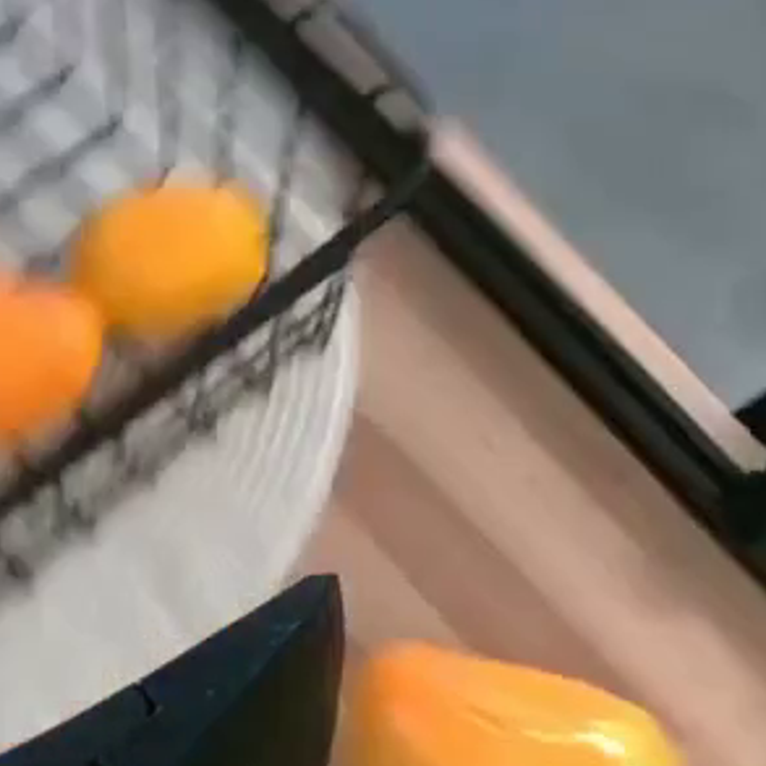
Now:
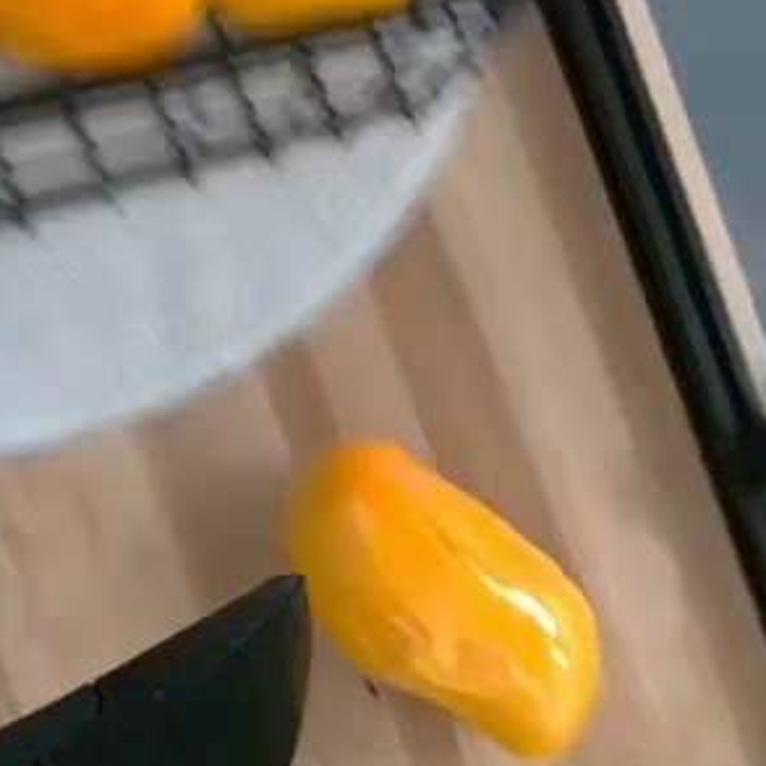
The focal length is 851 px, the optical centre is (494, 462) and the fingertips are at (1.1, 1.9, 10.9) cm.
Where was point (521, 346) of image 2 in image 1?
[498, 502]
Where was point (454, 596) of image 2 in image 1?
[513, 764]
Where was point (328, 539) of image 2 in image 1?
[385, 760]
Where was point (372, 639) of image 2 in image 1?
out of view
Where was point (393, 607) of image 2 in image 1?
out of view
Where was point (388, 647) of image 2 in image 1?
out of view
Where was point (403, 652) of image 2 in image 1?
out of view
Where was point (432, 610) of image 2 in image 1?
out of view
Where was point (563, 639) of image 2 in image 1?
[635, 755]
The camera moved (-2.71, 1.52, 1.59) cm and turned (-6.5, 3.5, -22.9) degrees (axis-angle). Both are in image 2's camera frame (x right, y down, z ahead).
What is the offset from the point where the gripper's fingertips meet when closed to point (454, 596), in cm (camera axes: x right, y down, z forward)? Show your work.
Match in image 1: (513, 764)
Lens distortion: small
Corrected for the turn = (513, 764) rotated by (6.5, -3.5, 22.9) degrees = (365, 637)
Disparity in x = 365 - 454 = -89 px
Pixels from centre = 365 - 494 = -129 px
Depth = (focal length · move right - pixels from centre · move ahead) / disparity = (851 · (-2.71) - (-129) · 1.59) / (-89) = (-2306.21 - (-205.11)) / (-89) = -2101.1 / (-89) = 23.6 cm
Right of the camera = (x - centre x) · depth / focal length = (454 - 494) · 23.6 / 851 = -1.1 cm
Down from the camera = (y - centre y) · depth / focal length = (596 - 462) · 23.6 / 851 = 3.7 cm
From the fingertips = (right, down, depth) - fingertips = (-1.1, 3.7, 23.6) - (1.1, 1.9, 10.9) = (-2.2, 1.8, 12.7) cm
Would the fingertips close on that exact spot? no
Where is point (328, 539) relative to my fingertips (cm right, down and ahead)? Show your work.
Match in image 1: (385, 760)
Lens distortion: small
Corrected for the turn = (385, 760) rotated by (6.5, -3.5, 22.9) degrees = (250, 587)
Disparity in x = 250 - 328 = -78 px
Pixels from centre = 250 - 494 = -244 px
Depth = (focal length · move right - pixels from centre · move ahead) / disparity = (851 · (-2.71) - (-244) · 1.59) / (-78) = (-2306.21 - (-387.96)) / (-78) = -1918.25 / (-78) = 24.6 cm
Right of the camera = (x - centre x) · depth / focal length = (328 - 494) · 24.6 / 851 = -4.8 cm
Down from the camera = (y - centre y) · depth / focal length = (539 - 462) · 24.6 / 851 = 2.2 cm
From the fingertips = (right, down, depth) - fingertips = (-4.8, 2.2, 24.6) - (1.1, 1.9, 10.9) = (-5.9, 0.3, 13.7) cm
Would the fingertips close on that exact spot? no
